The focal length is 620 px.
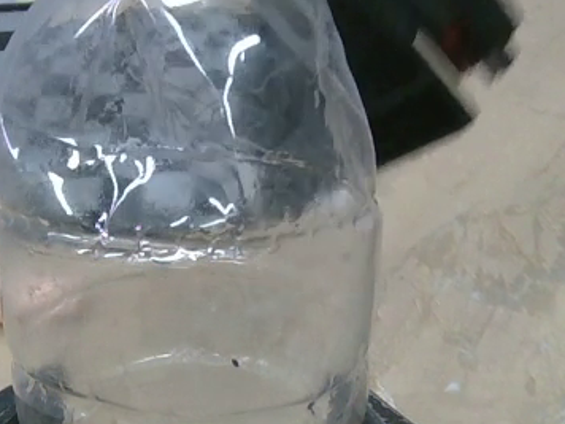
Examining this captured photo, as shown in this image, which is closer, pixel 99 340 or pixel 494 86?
pixel 99 340

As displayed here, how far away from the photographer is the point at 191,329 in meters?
0.089

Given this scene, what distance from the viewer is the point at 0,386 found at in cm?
37.5

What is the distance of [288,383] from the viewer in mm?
94

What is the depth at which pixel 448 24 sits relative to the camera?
0.186m

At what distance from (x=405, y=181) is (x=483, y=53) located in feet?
1.057

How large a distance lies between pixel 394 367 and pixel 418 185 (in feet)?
0.556

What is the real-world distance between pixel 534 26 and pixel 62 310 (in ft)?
2.220

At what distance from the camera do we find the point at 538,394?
1.267 feet

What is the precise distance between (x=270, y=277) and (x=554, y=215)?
0.451m

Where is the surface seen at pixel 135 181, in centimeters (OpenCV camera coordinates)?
(-2.1, -0.4, 8.8)

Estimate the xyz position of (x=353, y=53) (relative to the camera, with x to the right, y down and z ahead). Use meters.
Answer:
(0.020, -0.046, 0.189)

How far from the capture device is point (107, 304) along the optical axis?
0.088m

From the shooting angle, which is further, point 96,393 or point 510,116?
point 510,116

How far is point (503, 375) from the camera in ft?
1.296

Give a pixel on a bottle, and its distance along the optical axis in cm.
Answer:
(188, 296), 8.9 cm

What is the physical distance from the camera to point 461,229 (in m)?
0.478

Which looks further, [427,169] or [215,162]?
[427,169]
